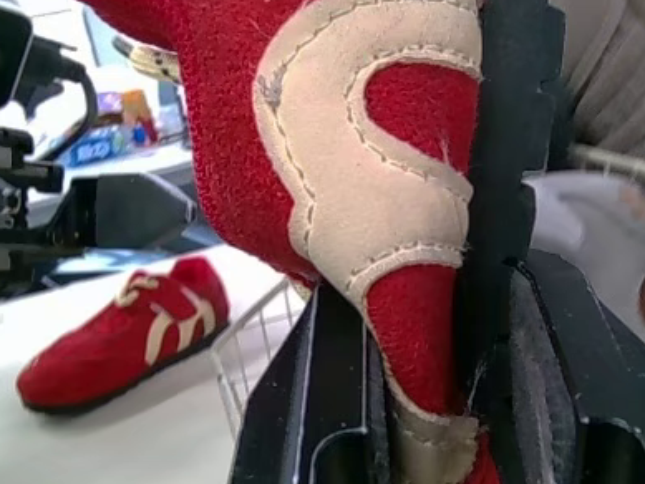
Operator: Which one is deeper in the image, the spot at x=113, y=224 or the spot at x=332, y=453?
Robot: Probably the spot at x=113, y=224.
Operator: Which is more close to camera, the spot at x=140, y=357 or the spot at x=22, y=279?
Robot: Looks like the spot at x=22, y=279.
Operator: Measure the straight-line distance from the spot at x=140, y=357 to the spot at x=494, y=201.
Robot: Around 0.444 m, point to point.
Operator: Give an estimate of the distance between the spot at x=299, y=378 and the spot at x=22, y=279.
Robot: 0.227 m
Operator: How much is the distance from the spot at x=332, y=453 to the spot at x=113, y=224?
Robot: That's roughly 0.210 m.
Operator: Which is the more distant of the spot at x=494, y=201 and the spot at x=141, y=181?
Robot: The spot at x=141, y=181 is the more distant one.
